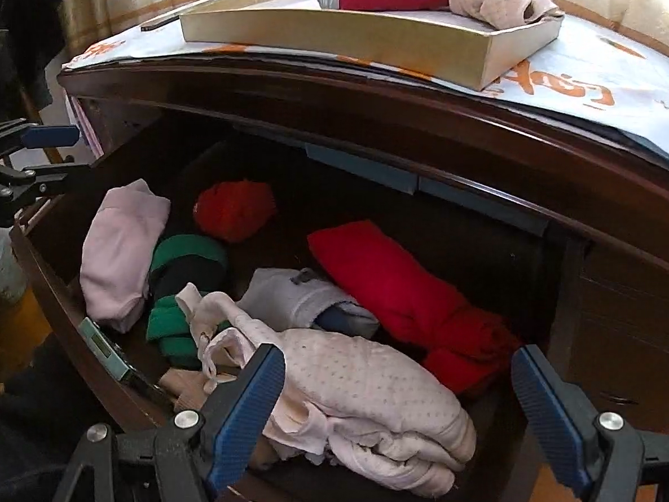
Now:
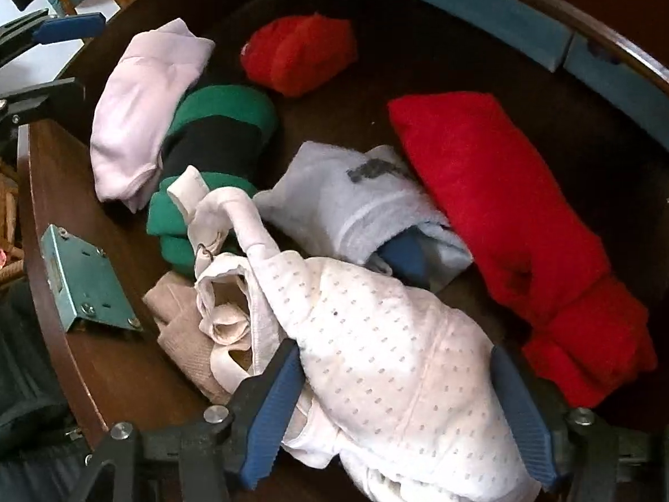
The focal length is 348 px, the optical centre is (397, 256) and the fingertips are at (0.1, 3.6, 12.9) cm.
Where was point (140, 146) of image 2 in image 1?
[128, 279]
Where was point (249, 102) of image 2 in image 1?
[210, 246]
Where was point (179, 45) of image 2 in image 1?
[145, 201]
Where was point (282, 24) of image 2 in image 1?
[221, 187]
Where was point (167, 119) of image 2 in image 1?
[147, 258]
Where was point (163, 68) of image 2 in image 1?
[137, 219]
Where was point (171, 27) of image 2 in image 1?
[136, 186]
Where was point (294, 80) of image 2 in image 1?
[237, 230]
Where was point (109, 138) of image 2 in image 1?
[101, 270]
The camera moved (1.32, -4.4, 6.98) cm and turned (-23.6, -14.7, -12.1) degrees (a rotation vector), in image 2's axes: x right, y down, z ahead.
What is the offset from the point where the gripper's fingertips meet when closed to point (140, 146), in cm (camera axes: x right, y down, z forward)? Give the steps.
Same point in image 1: (128, 279)
Lens distortion: significant, but it mostly cancels in the depth
Without the rotation = (128, 279) rotated by (23.6, 14.7, 12.1) degrees = (249, 92)
Shift in x = 249 - 140 = 109 px
Pixels from centre = 249 - 397 = -148 px
Depth = (focal length × move right - pixels from centre × move ahead) / shift = (348 × 1.32 - (-148) × 6.98) / 109 = (459.36 - (-1033.04)) / 109 = 1492.4 / 109 = 13.7 cm
Right of the camera ≈ -13.3 cm
Down from the camera ≈ -5.7 cm
Offset = (right, down, depth) - fingertips = (-13.3, -5.7, 13.7) - (0.1, 3.6, 12.9) = (-13.4, -9.3, 0.8) cm
Is that point where the fingertips would close? no
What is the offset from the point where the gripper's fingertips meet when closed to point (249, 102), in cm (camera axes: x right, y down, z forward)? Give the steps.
Same point in image 1: (210, 246)
Lens distortion: too large to triangulate
Estimated depth ≈ 15.3 cm
Right of the camera ≈ -7.5 cm
Down from the camera ≈ -7.8 cm
Offset = (right, down, depth) - fingertips = (-7.5, -7.8, 15.3) - (0.1, 3.6, 12.9) = (-7.6, -11.4, 2.4) cm
Is that point where the fingertips would close? no
